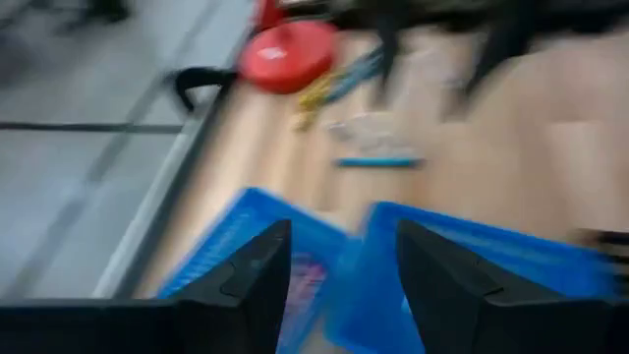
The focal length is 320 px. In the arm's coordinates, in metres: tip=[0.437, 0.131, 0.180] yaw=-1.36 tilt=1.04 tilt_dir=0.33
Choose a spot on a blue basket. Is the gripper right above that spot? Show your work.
Blue basket: pixel (370, 325)
Where the gripper would land: (376, 343)
Error right in the picture ≈ -0.004 m
Error up in the picture ≈ 0.015 m
Picture right, in the arm's axes = (cos(yaw), sin(yaw)) = (cos(-1.36), sin(-1.36)) = (0.209, -0.978)
Picture up, in the arm's axes = (-sin(yaw), cos(yaw)) = (0.978, 0.209)
Move = error right × picture right + error up × picture up = -0.004 × (0.209, -0.978) + 0.015 × (0.978, 0.209) = (0.014, 0.007) m
Target = tip + move = (0.437, 0.131) + (0.014, 0.007) = (0.451, 0.138) m
Length of the move = √(0.014² + 0.007²) = 0.016 m
Lined up (within 0.02 m)? 0.016 < 0.02, so yes
